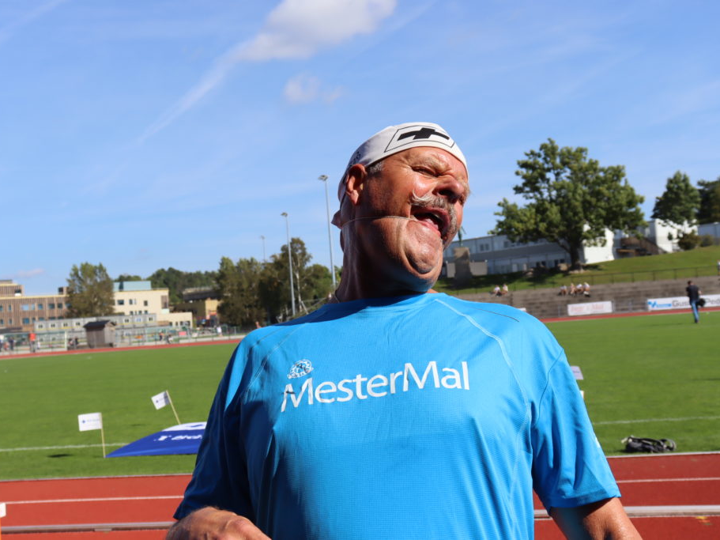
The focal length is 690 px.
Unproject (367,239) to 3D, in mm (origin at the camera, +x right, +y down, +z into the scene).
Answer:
(21, -81, 1859)

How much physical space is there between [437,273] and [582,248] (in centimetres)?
8105

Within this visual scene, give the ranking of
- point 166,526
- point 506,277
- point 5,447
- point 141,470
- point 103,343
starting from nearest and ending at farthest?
1. point 166,526
2. point 141,470
3. point 5,447
4. point 103,343
5. point 506,277

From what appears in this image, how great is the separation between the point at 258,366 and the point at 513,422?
2.07ft

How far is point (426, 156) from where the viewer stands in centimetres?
185

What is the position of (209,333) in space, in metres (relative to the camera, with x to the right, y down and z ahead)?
(-15.96, 6.68, 72.50)

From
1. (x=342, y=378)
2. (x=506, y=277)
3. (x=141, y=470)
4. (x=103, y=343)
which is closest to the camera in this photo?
(x=342, y=378)

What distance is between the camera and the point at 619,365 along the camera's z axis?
18.8 m

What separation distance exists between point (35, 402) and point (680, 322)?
29307 mm

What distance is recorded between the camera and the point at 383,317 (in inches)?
67.9

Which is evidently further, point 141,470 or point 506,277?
point 506,277

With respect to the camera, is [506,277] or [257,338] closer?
[257,338]

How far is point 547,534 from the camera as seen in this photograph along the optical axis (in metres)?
6.50

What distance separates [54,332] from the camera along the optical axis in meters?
65.7

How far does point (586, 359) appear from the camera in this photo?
20910 mm

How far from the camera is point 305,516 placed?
1.47 metres

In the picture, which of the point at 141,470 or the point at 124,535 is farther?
the point at 141,470

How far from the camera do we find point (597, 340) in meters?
27.5

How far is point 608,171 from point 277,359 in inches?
2954

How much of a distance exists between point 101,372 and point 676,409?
24.6 meters

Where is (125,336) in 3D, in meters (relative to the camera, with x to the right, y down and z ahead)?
(-21.94, 6.21, 63.91)

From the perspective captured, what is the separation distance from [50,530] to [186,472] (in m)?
2.69

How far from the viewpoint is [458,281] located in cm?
7686
